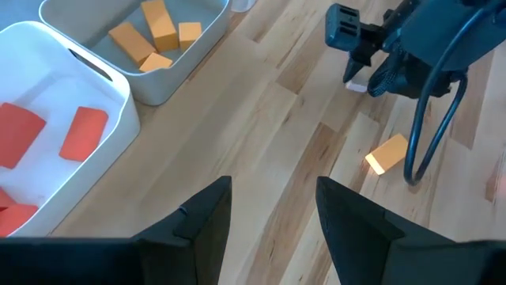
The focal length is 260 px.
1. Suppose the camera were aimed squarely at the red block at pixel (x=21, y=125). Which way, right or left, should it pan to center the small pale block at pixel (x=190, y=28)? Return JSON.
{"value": "right"}
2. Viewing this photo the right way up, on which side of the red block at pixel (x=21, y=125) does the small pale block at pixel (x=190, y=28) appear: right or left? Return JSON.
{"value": "right"}
